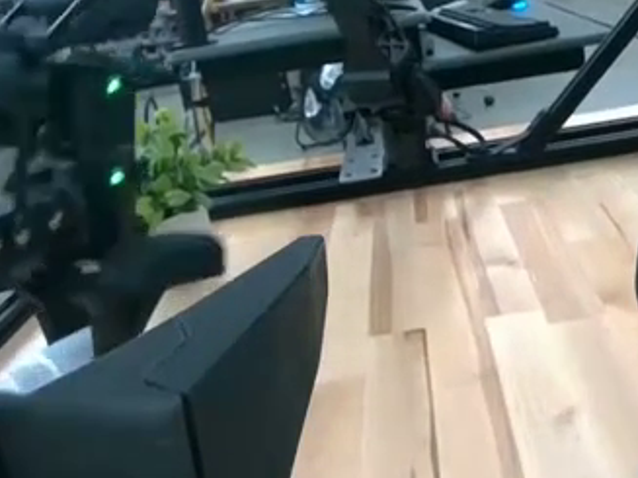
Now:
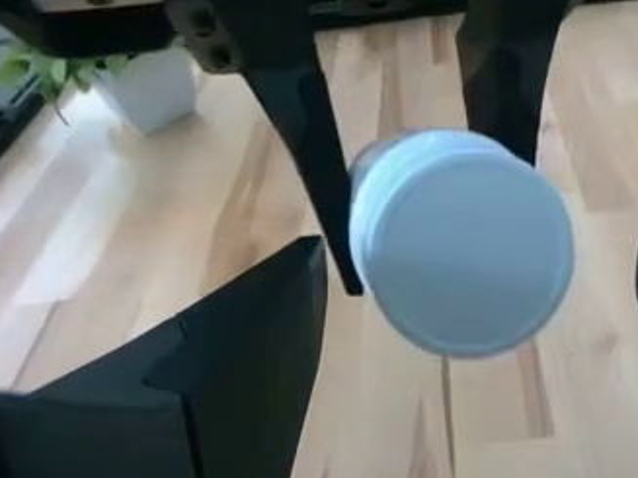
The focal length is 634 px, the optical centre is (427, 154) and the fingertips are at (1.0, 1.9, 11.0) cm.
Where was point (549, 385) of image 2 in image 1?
[520, 448]
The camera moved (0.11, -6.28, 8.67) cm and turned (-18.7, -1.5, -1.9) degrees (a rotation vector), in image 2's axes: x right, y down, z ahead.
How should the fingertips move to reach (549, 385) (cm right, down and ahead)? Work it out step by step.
Same point in image 1: (520, 448)
Lens distortion: small
Corrected for the turn = (520, 448) rotated by (18.7, 1.5, 1.9) degrees = (522, 226)
Parallax in y = 226 - 385 = -159 px
Pixels from centre = 226 - 154 = 72 px
Depth = (focal length * move down - pixels from centre * move ahead) / parallax = (634 * (-6.28) - 72 * 8.67) / (-159) = (-3981.52 - 624.24) / (-159) = -4605.76 / (-159) = 29.0 cm
Right of the camera = (x - centre x) * depth / focal length = (549 - 427) * 29.0 / 634 = 5.6 cm
Down from the camera = (y - centre y) * depth / focal length = (385 - 154) * 29.0 / 634 = 10.6 cm
Offset = (right, down, depth) - fingertips = (5.6, 10.6, 29.0) - (1.0, 1.9, 11.0) = (4.6, 8.7, 18.0) cm
Between the fingers? no
